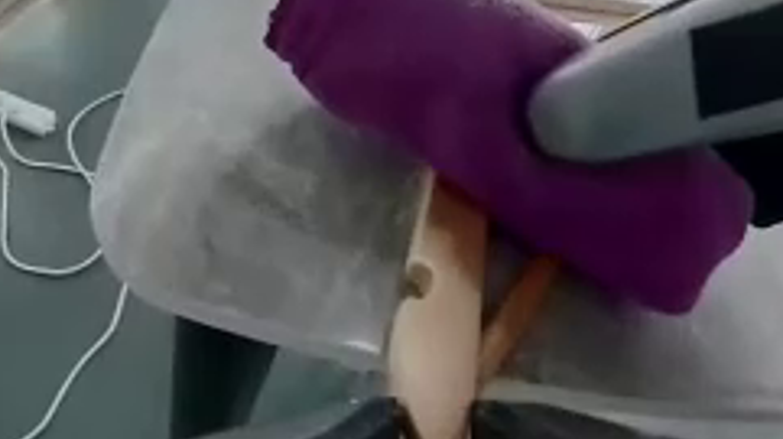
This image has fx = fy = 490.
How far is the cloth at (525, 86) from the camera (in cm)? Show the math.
Physical size: about 5.4 cm
Edge pixels: (453, 189), (570, 25)
Size in pixels = sqrt((570 - 453)^2 + (189 - 25)^2) = 201 px
Depth = focal length * physical size / size in pixels = 490 * 5.4 / 201 = 13.2 cm
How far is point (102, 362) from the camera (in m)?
0.693
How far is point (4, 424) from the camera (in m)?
0.573
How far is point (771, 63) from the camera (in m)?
0.095
